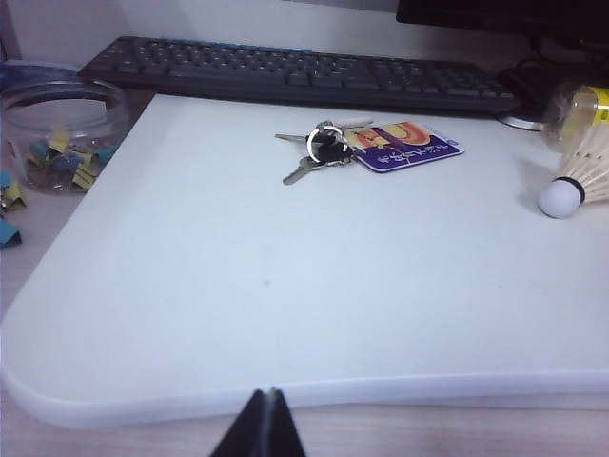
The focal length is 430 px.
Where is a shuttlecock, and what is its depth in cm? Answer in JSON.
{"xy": [580, 183], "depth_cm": 31.6}
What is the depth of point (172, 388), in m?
0.183
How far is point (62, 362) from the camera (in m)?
0.187
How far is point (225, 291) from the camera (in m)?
0.229
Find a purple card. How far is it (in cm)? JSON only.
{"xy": [394, 147], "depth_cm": 37.8}
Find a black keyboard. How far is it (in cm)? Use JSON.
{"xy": [195, 69], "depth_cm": 42.8}
